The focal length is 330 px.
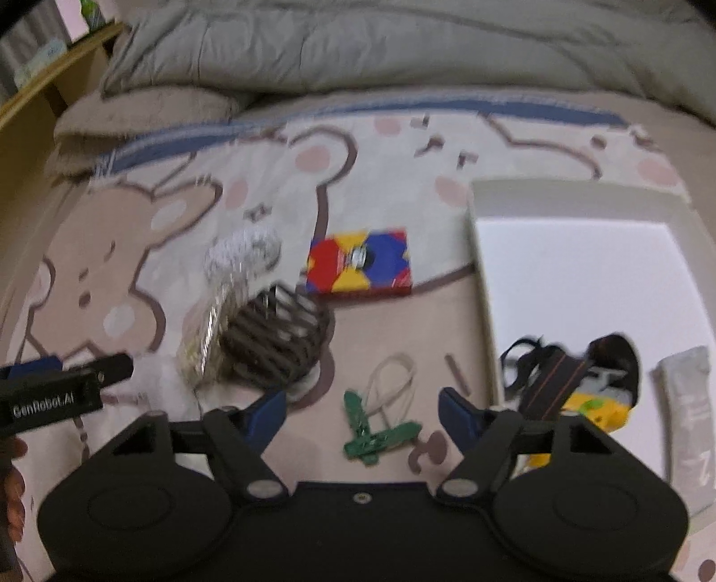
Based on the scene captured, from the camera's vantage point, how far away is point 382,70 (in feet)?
1.513

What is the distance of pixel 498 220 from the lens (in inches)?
11.94

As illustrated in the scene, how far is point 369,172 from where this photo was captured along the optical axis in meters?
0.353

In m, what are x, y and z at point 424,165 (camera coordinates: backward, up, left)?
(-0.348, 0.164, -0.067)

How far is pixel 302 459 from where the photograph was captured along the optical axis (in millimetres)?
222

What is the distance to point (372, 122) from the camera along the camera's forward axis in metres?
0.378

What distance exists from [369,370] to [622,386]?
7.32 inches

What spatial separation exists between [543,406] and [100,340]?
1.445ft

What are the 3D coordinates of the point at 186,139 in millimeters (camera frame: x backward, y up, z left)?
(-450, 291, 301)

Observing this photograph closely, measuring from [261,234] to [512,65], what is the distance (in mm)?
521

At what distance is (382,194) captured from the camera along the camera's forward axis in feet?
1.112

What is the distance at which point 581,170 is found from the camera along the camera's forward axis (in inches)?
12.75

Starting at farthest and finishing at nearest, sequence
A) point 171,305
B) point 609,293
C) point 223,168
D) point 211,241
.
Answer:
point 223,168, point 211,241, point 171,305, point 609,293

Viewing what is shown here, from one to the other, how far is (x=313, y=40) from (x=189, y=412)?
0.603m

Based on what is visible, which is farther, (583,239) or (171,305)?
(171,305)

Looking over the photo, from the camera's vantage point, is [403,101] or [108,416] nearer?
[108,416]

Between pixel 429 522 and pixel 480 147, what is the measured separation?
15.76 inches

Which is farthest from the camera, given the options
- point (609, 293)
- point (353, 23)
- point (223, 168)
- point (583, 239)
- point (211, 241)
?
point (353, 23)

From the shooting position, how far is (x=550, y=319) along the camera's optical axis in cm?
24.7

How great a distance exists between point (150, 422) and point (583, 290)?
12.38 inches

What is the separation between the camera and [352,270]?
0.930ft

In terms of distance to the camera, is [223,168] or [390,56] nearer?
[223,168]

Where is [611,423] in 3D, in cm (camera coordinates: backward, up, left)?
(-15.8, -7.0, -15.3)
